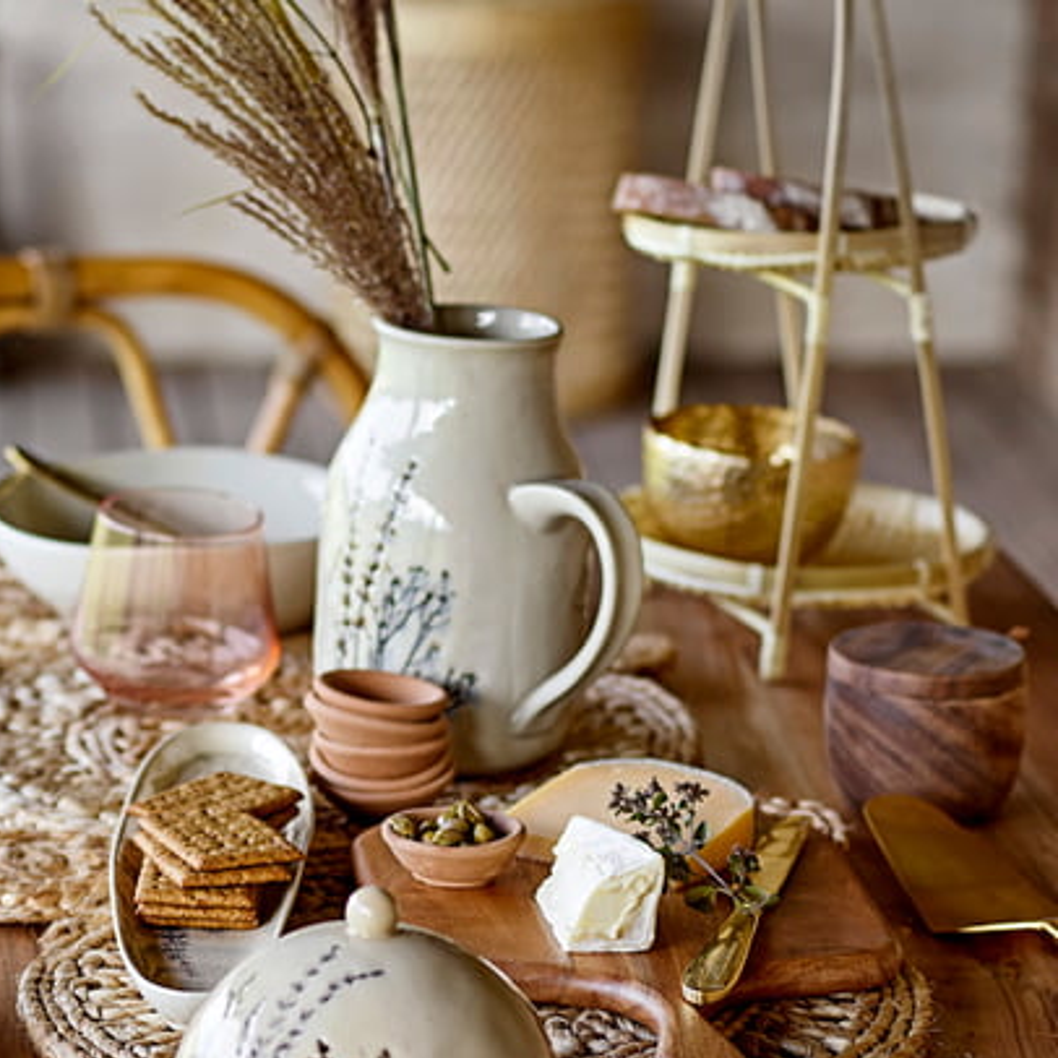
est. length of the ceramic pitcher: 22 cm
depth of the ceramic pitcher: 195 cm
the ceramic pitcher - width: 15 cm
